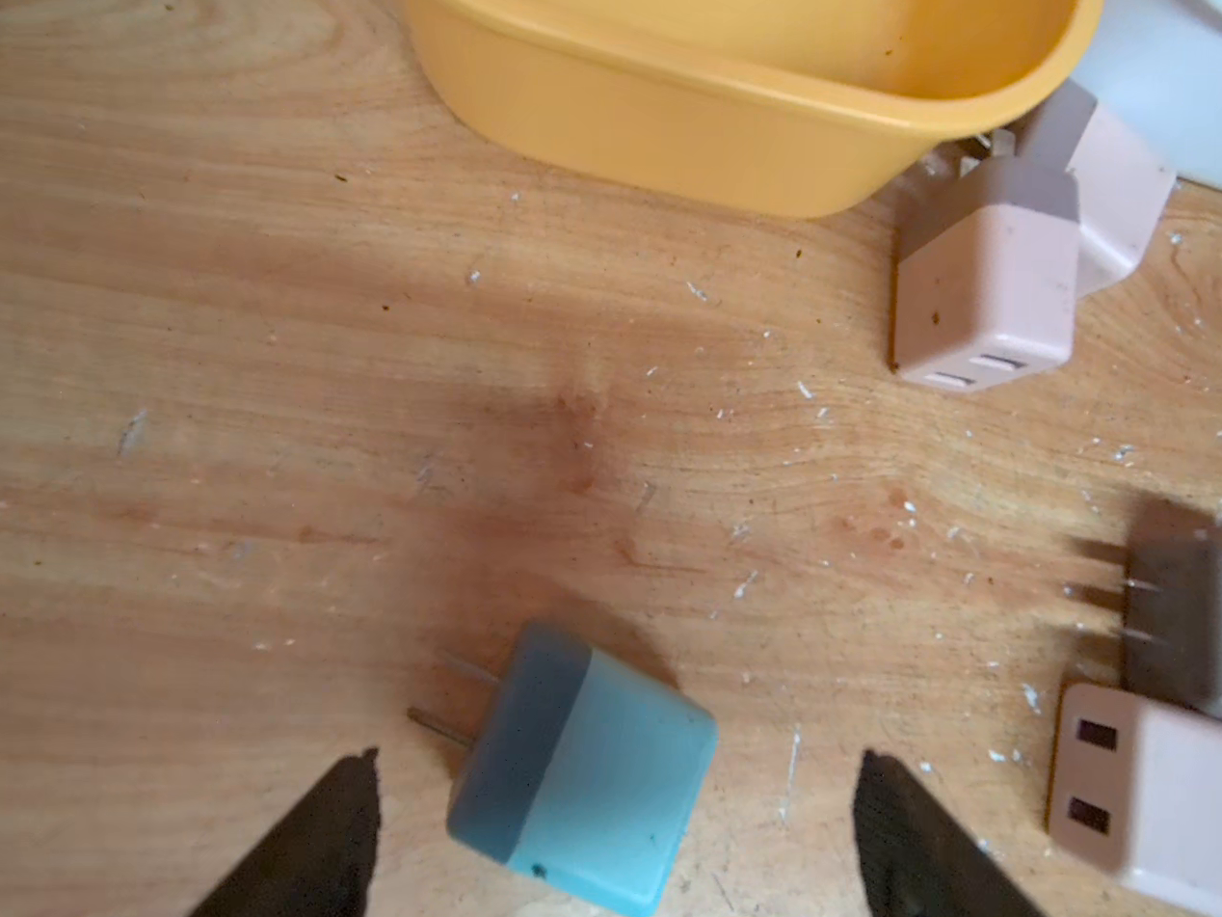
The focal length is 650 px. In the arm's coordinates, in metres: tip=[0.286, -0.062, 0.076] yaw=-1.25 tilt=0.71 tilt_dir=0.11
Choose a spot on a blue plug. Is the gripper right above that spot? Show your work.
Blue plug: pixel (581, 782)
Spot straight below the gripper: (580, 733)
Gap right in the image ≈ 0.000 m
Gap up in the image ≈ -0.009 m
Image right, in the arm's axes = (cos(yaw), sin(yaw)) = (cos(-1.25), sin(-1.25)) = (0.315, -0.949)
Image up, in the arm's axes = (-sin(yaw), cos(yaw)) = (0.949, 0.315)
Move = gap right × image right + gap up × image up = 0.000 × (0.315, -0.949) + (-0.009) × (0.949, 0.315) = (-0.009, -0.003) m
Target = tip + move = (0.286, -0.062) + (-0.009, -0.003) = (0.277, -0.065) m
Distance to move = √((-0.009)² + (-0.003)²) = 0.009 m
Lined up (within 0.02 m)? 0.009 < 0.02, so yes
